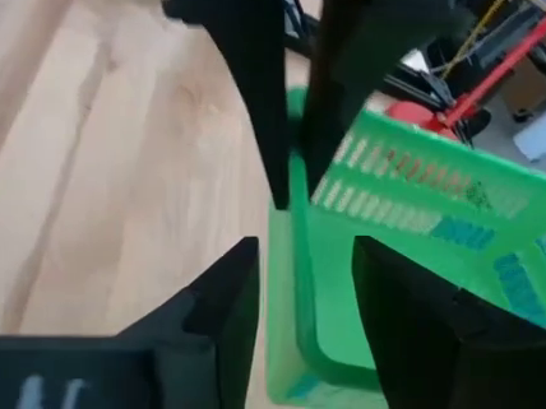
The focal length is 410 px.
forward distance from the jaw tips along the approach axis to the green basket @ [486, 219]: 9 centimetres.
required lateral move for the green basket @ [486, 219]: Right.
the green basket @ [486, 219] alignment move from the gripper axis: Right by 10 centimetres, then down by 3 centimetres.
